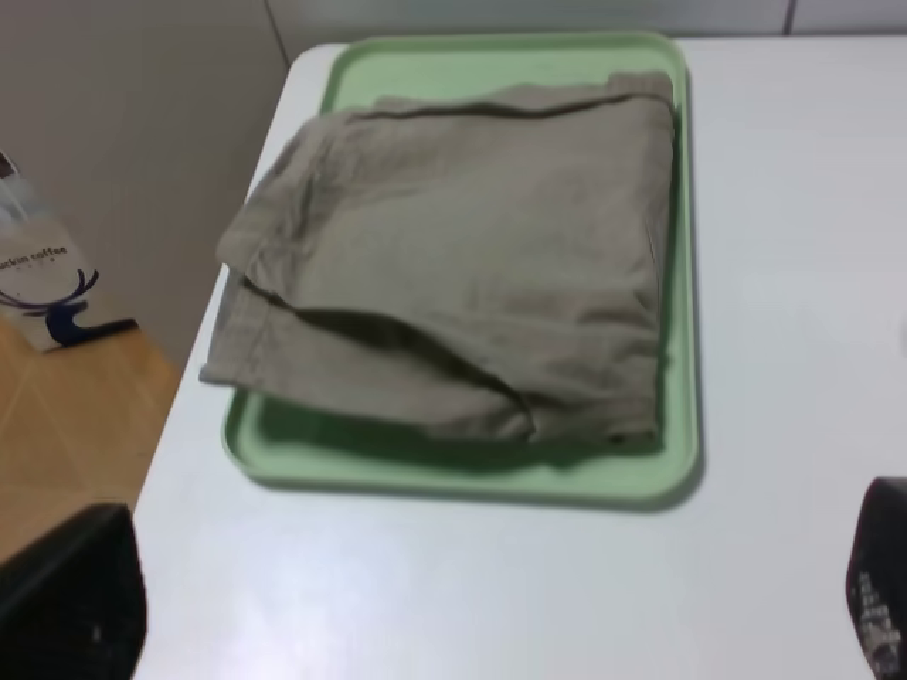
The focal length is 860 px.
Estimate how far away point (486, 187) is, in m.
0.54
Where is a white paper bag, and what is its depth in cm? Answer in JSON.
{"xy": [44, 261], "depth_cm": 132.3}
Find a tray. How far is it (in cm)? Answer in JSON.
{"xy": [679, 412], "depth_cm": 46.5}
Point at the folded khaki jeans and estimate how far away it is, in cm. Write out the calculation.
Position in the image: (468, 269)
Opposite edges: (221, 239), (667, 261)
Span in the image = sqrt((667 - 221)^2 + (261 - 239)^2) = 447 px
True span ≈ 26.0 cm
Depth = focal length * true span / span in the image = 860 * 26.0 / 447 = 50.0 cm
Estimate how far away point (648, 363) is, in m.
0.46
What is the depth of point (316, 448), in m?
0.48
